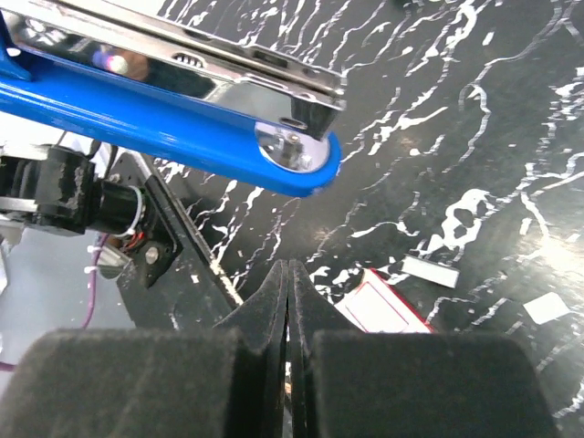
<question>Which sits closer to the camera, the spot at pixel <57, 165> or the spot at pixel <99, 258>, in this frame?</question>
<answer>The spot at pixel <57, 165></answer>
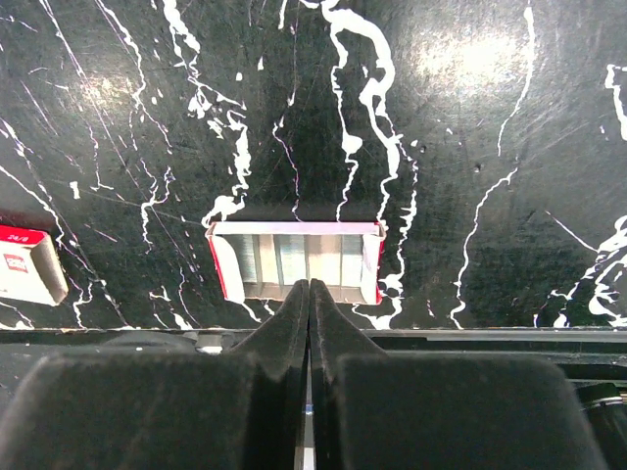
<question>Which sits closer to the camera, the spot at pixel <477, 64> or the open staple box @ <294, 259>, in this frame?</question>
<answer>The spot at pixel <477, 64></answer>
